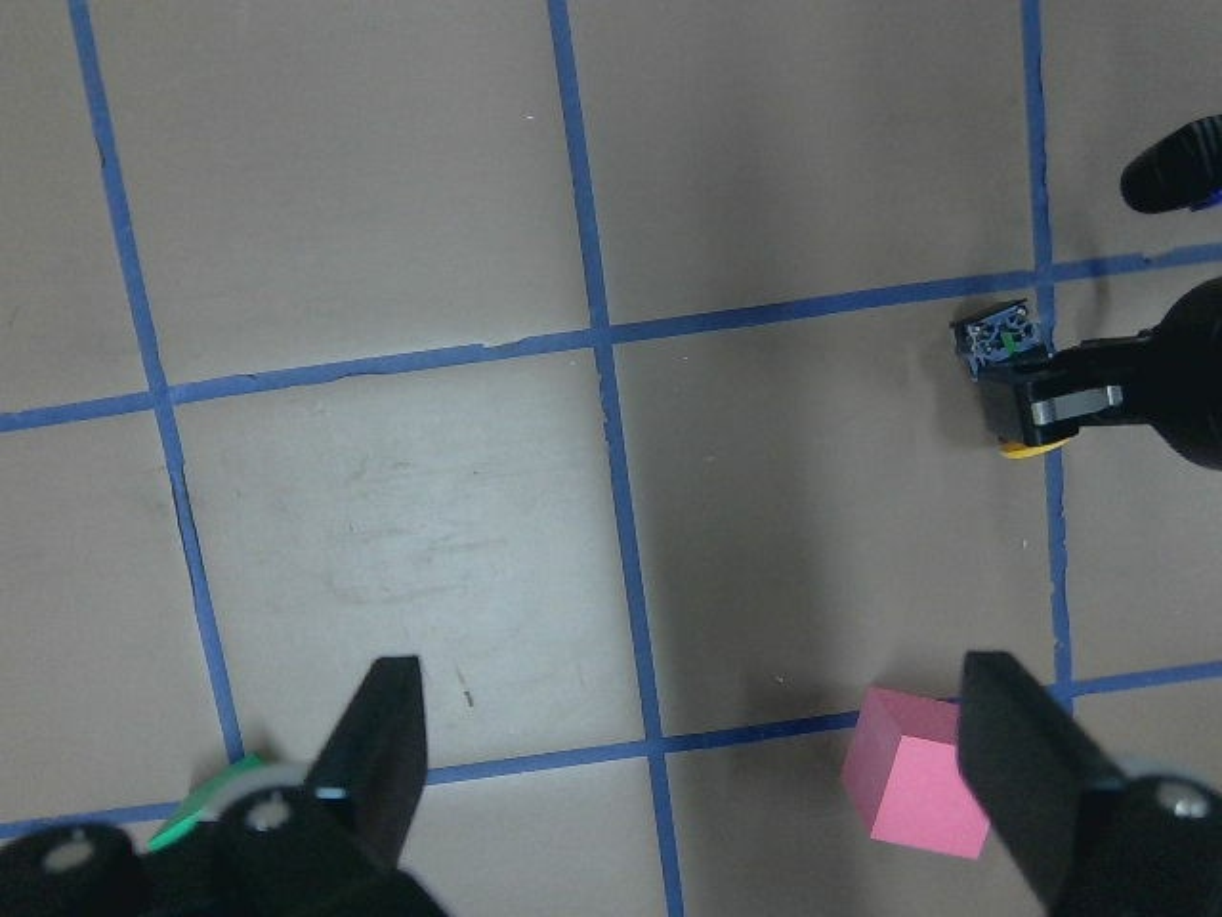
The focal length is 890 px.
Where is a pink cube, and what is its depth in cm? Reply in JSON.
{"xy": [913, 801], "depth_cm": 46.1}
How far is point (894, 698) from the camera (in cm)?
50.0
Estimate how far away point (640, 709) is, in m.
0.510
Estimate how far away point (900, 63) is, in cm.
45.4
